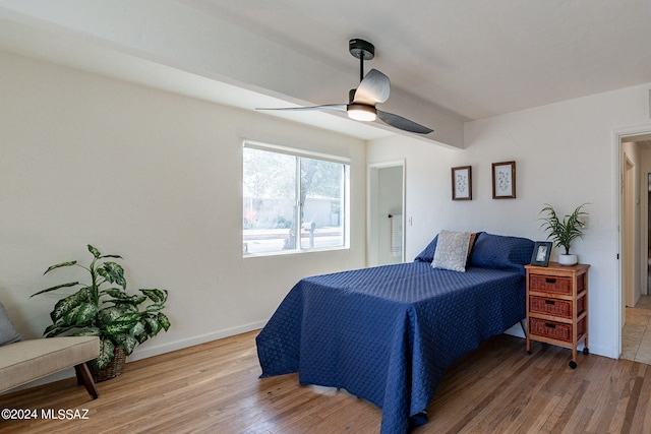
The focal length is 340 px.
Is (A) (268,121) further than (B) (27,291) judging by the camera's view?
Yes

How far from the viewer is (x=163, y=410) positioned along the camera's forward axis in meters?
2.18

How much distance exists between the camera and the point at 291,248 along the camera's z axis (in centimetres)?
422

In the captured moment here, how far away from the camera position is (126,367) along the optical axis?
281cm

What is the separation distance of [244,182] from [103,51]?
5.69 ft

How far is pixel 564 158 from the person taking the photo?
324 cm

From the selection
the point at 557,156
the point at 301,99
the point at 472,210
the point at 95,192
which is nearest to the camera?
the point at 301,99

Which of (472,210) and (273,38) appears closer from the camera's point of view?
(273,38)

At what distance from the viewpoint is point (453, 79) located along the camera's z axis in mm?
2709

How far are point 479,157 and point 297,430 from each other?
130 inches

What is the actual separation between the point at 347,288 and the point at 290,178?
213cm

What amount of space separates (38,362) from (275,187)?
8.53 feet

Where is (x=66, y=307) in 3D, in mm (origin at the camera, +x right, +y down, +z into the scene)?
(-1864, 652, 2441)

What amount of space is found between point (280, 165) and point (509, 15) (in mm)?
2746

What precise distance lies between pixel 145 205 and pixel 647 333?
5094mm

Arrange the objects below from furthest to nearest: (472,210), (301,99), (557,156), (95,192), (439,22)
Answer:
(472,210) > (557,156) > (95,192) > (301,99) > (439,22)

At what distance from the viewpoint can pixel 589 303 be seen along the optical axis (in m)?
3.13

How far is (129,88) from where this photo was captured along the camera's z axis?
2.94m

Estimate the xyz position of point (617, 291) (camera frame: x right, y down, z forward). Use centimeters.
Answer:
(256, 65, 297)

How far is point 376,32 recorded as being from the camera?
201cm

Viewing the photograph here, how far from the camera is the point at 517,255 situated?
3217 mm

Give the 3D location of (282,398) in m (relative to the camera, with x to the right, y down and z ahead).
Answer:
(-0.29, 1.24, 2.31)

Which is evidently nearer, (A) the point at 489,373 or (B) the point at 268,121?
(A) the point at 489,373
